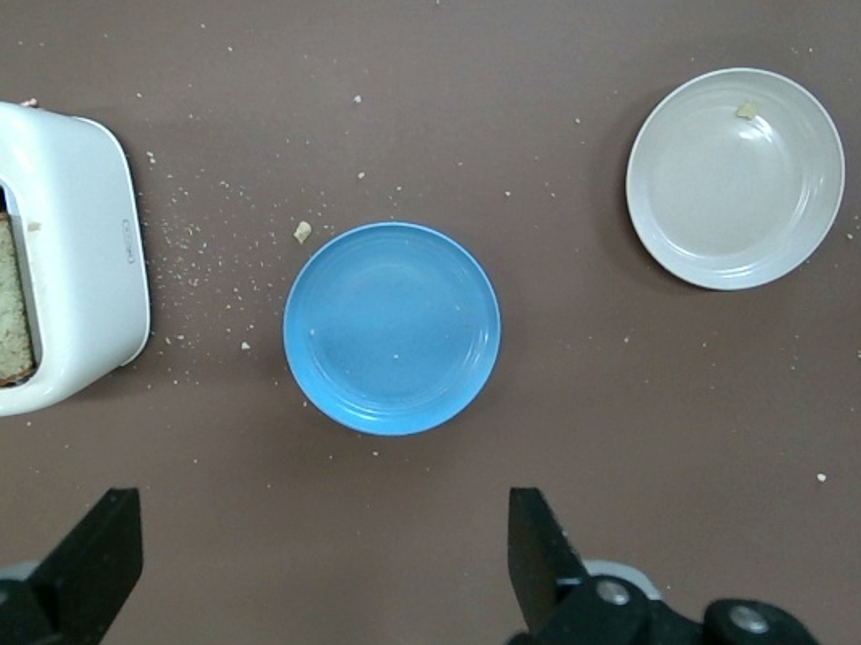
left or right to line up w/ the toaster at (x=71, y=252)?
A. left
B. right
A.
Estimate how far from the lens the toaster at (x=71, y=252) is.
A. 86.9 centimeters
B. 22.5 centimeters
C. 171.0 centimeters
D. 44.2 centimeters
D.
